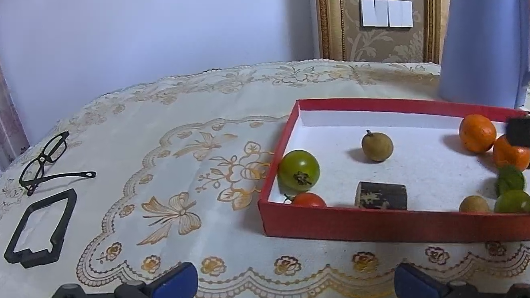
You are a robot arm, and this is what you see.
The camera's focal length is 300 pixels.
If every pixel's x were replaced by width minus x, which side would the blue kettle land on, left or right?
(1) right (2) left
(2)
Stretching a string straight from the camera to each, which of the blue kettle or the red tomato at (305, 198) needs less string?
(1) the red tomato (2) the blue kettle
(1)
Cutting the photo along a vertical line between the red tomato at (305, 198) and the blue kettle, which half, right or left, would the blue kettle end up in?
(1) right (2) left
(1)
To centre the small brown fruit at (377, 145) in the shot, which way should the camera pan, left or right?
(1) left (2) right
(2)
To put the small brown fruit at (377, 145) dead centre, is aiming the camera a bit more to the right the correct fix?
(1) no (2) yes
(2)
